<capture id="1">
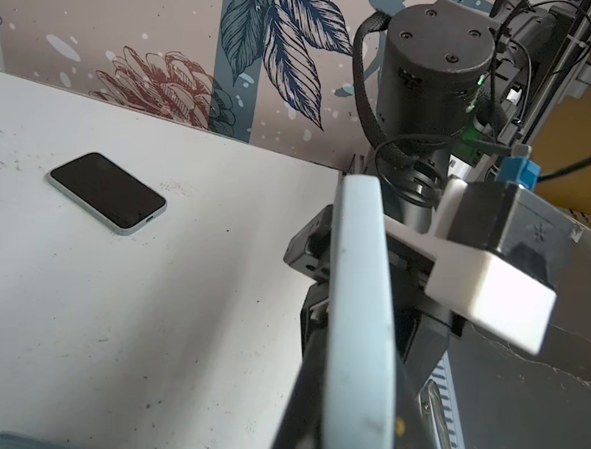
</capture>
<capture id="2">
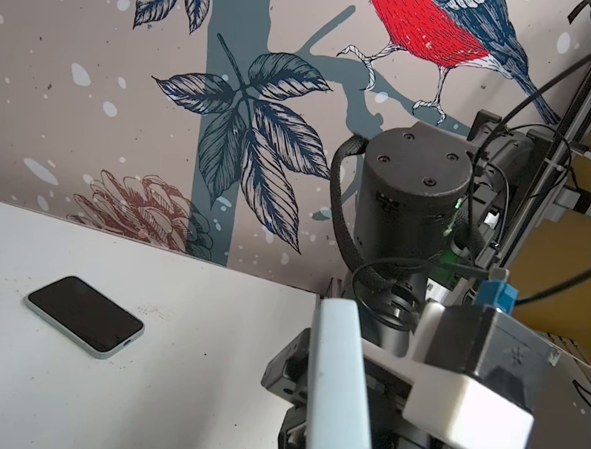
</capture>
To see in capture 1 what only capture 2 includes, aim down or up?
up
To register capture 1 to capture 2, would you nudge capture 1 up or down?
down
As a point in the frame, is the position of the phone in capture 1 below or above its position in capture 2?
above
